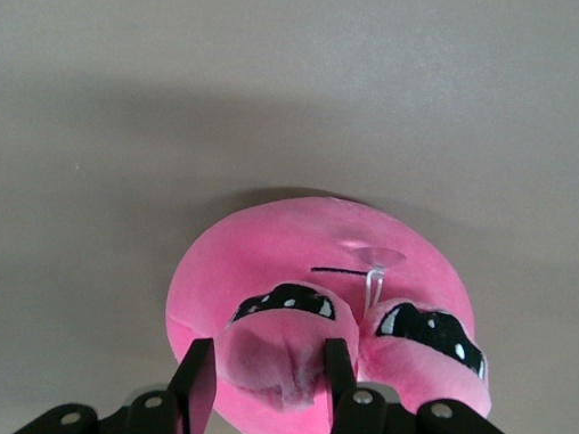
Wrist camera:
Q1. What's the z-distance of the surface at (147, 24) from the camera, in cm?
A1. 28.8

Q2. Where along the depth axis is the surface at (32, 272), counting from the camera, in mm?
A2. 345

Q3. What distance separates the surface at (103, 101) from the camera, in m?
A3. 0.305

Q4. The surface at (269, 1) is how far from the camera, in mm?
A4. 281

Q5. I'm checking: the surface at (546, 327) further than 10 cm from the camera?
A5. Yes.

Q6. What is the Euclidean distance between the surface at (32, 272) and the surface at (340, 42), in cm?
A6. 28.8

